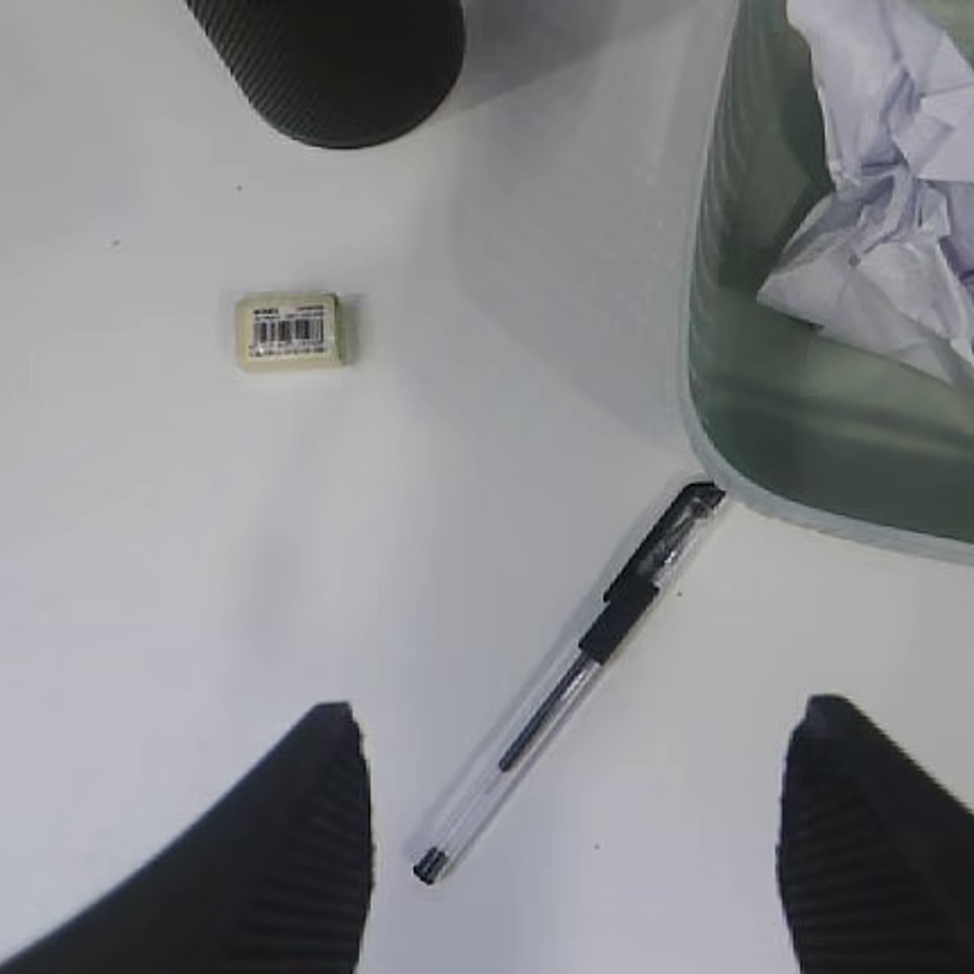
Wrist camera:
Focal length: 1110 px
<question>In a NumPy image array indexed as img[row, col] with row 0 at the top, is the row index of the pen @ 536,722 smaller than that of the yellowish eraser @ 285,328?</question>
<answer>no</answer>
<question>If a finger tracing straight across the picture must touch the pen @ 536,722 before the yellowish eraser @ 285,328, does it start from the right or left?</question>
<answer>right</answer>
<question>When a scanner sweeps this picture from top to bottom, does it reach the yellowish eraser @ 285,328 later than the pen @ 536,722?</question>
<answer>no</answer>
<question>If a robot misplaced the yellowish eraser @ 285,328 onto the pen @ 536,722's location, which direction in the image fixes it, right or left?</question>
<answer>left</answer>
